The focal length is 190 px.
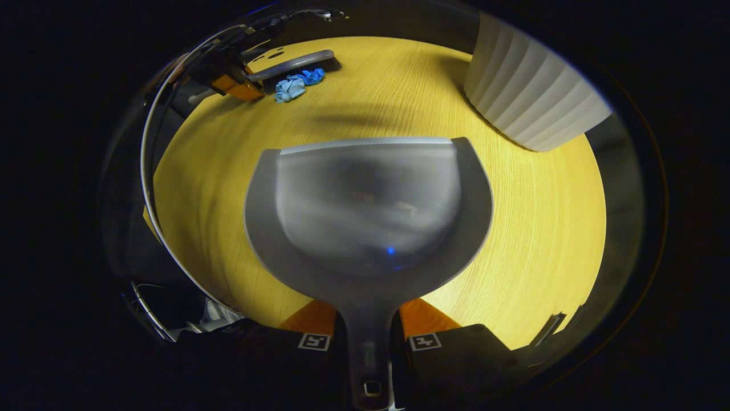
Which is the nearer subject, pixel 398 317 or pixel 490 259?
pixel 398 317

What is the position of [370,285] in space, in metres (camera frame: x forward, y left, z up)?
(0.125, -0.004, -0.063)

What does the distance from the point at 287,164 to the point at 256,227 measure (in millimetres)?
73

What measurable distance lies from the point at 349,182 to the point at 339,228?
0.144ft

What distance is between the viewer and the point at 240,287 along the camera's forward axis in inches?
5.93

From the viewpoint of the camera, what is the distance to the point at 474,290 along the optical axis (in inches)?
5.08

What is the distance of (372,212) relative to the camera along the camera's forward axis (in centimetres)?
14.8

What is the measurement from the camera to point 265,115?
18.7 cm

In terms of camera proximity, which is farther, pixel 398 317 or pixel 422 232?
pixel 422 232

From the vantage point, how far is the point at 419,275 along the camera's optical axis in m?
0.123

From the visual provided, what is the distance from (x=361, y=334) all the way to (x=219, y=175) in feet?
0.806

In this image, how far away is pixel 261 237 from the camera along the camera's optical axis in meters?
0.128

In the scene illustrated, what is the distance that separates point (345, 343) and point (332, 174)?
0.460ft

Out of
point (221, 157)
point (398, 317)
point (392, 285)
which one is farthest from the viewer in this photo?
point (221, 157)

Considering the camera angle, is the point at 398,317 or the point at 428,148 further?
the point at 428,148

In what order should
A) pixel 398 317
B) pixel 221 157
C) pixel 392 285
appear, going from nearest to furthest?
pixel 398 317
pixel 392 285
pixel 221 157

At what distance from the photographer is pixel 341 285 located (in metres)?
0.125

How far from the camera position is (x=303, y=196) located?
0.506 ft

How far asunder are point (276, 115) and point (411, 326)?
27.3 centimetres

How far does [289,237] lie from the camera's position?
14.9 centimetres

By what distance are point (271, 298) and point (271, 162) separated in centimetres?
15.4

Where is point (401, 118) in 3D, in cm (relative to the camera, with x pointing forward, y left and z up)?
(17.0, -3.8, 11.1)

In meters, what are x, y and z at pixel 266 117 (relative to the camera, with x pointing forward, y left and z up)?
(0.185, 0.132, 0.138)
